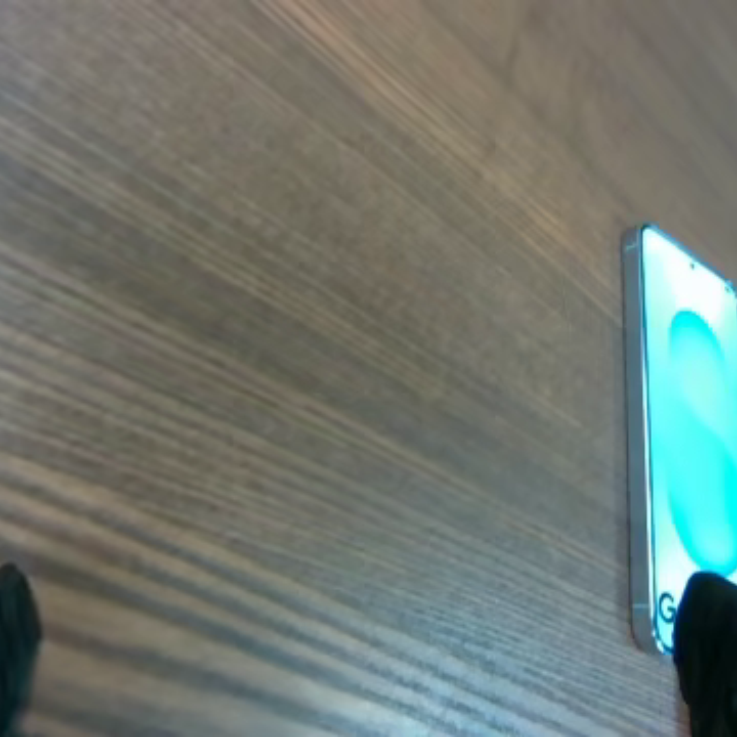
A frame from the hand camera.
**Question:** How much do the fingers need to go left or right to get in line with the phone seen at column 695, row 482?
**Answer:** Probably 11.1 cm right.

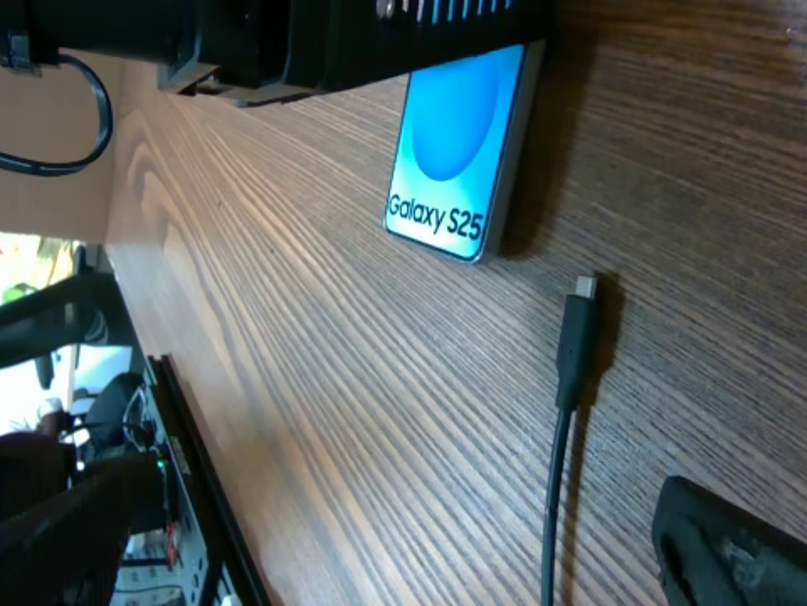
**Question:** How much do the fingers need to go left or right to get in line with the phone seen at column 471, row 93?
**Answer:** Probably 2.5 cm right.

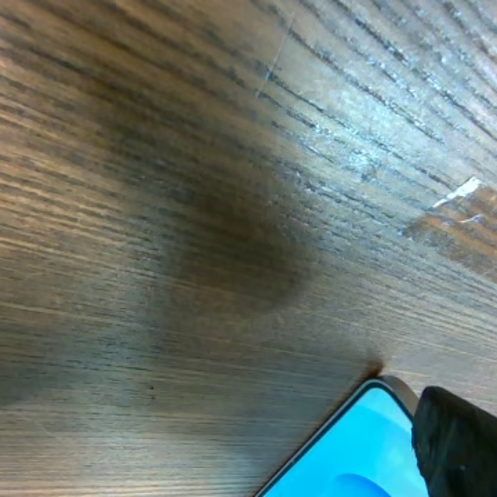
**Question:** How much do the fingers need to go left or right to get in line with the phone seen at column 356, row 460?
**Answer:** Probably 4.8 cm right.

